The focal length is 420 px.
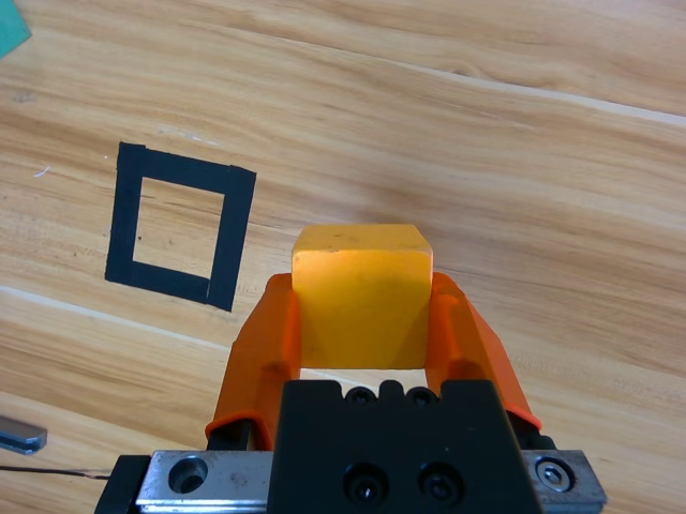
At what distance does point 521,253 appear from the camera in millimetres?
273

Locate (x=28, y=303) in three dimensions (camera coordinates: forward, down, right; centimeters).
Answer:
(32.7, 3.0, -24.8)

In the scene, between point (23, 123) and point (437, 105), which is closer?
point (437, 105)

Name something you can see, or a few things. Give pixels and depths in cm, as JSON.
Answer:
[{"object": "tape square", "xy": [179, 224], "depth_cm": 30.0}]

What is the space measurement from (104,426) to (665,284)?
1.390 feet

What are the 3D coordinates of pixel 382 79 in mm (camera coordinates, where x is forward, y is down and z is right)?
(265, -118, 25)

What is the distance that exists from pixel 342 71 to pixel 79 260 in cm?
23.7

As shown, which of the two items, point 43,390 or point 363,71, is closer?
point 363,71

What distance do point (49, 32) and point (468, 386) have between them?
35.8cm

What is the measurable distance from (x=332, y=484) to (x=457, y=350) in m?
0.049

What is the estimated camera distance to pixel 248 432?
0.082m

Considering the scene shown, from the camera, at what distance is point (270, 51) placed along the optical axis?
0.271 m

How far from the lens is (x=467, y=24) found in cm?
25.3

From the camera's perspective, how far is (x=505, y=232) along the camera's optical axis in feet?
0.893

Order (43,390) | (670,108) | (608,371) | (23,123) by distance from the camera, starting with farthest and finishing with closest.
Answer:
(43,390) → (23,123) → (608,371) → (670,108)

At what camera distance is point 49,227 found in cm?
31.3

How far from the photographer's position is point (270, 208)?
11.39 inches

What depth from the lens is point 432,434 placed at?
0.231 ft
